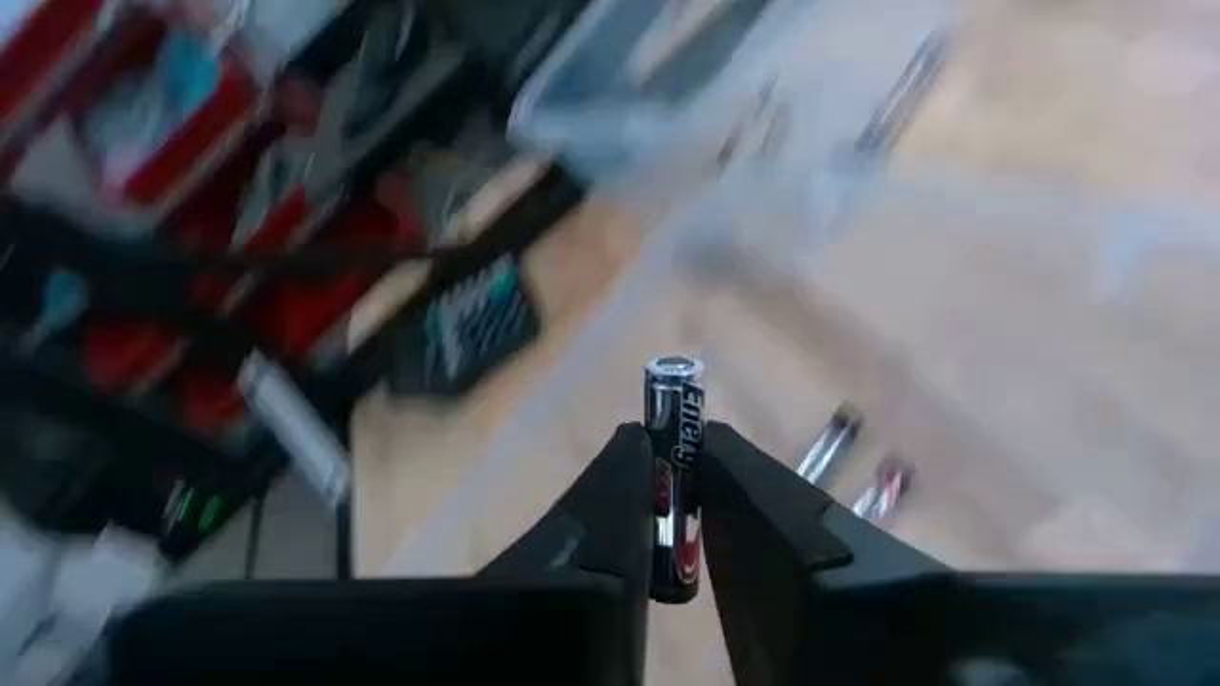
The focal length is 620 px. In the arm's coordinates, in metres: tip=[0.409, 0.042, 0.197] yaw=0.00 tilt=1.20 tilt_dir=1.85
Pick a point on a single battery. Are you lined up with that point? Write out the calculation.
Single battery: pixel (671, 441)
Where the gripper would land, going straight down: (682, 450)
Error right in the image: about 0.004 m
Error up in the image: about -0.004 m
Image right, in the arm's axes = (cos(yaw), sin(yaw)) = (cos(0.00), sin(0.00)) = (1.000, 0.000)
Image up, in the arm's axes = (-sin(yaw), cos(yaw)) = (0.000, 1.000)
Move = error right * image right + error up * image up = 0.004 * (1.000, 0.000) + (-0.004) * (0.000, 1.000) = (0.004, -0.004) m
Target = tip + move = (0.409, 0.042) + (0.004, -0.004) = (0.413, 0.038) m
Length of the move = sqrt(0.004^2 + (-0.004)^2) = 0.006 m
Lined up (within 0.02 m)? 0.006 < 0.02, so yes
